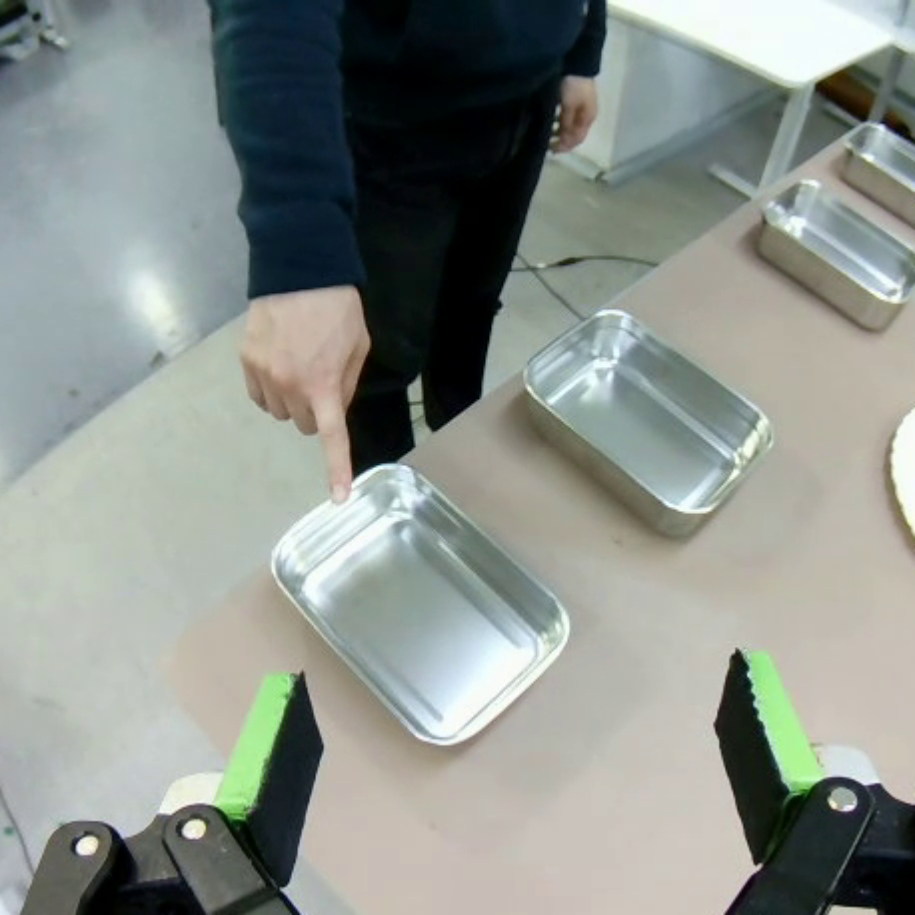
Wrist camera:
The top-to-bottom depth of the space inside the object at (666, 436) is 5.1 centimetres.
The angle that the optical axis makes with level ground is 56 degrees.
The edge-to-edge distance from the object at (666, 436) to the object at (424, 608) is 9.9 centimetres.
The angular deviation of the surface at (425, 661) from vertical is 89 degrees.
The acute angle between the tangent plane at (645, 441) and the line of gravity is 90 degrees.
